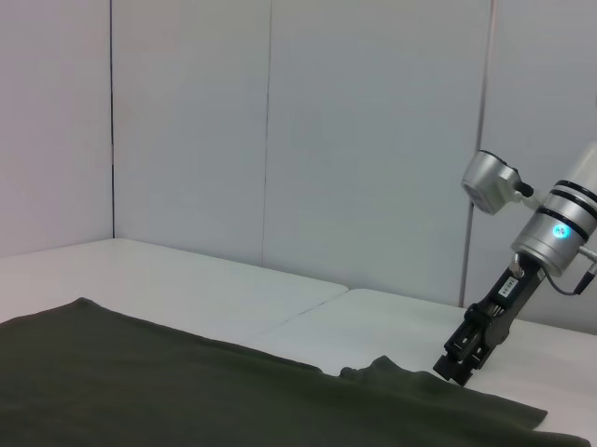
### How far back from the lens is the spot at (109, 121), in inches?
47.1 in

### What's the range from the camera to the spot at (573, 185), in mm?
583 mm

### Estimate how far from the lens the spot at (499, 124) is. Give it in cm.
82.8 cm

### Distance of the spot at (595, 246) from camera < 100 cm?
yes

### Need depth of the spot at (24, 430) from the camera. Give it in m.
0.480 m

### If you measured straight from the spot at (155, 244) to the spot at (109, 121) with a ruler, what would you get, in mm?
275 mm

